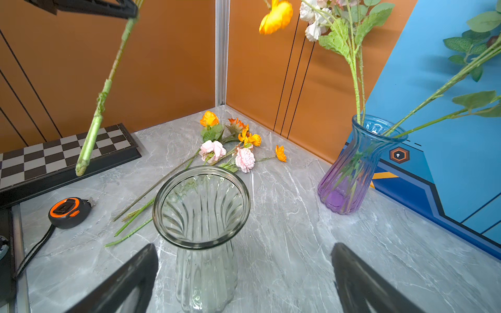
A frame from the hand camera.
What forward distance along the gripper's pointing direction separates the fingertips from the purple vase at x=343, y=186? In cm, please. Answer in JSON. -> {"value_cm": 28.0}
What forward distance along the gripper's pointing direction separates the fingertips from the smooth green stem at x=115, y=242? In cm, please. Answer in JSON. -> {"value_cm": 17.1}
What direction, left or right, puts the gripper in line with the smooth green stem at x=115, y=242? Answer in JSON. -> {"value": "left"}
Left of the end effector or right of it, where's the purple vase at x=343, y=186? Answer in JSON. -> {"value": "right"}
